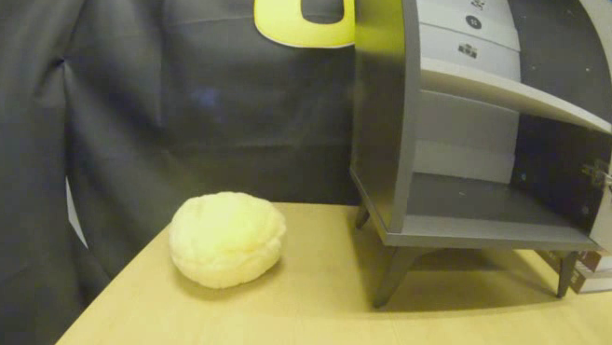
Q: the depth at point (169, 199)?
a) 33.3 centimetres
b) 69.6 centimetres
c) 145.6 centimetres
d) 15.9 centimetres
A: b) 69.6 centimetres
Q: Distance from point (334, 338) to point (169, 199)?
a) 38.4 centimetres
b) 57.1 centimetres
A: b) 57.1 centimetres
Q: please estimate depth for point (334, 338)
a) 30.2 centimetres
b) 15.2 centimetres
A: a) 30.2 centimetres
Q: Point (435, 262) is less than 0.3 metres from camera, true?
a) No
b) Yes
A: a) No
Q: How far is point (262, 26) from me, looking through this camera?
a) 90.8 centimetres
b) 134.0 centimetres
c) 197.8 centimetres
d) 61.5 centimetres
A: d) 61.5 centimetres
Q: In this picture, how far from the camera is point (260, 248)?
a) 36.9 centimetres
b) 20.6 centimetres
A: a) 36.9 centimetres
